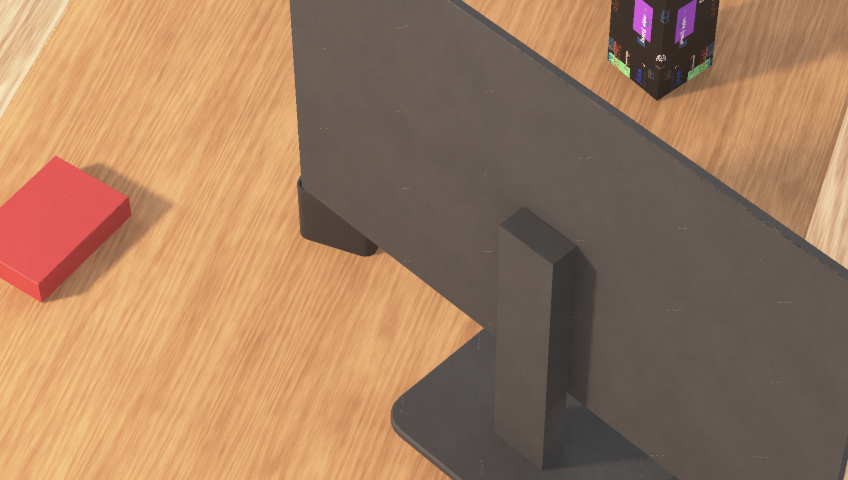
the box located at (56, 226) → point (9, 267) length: 0.06 m.
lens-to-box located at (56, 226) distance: 2.24 m.
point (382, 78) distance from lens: 1.97 m.
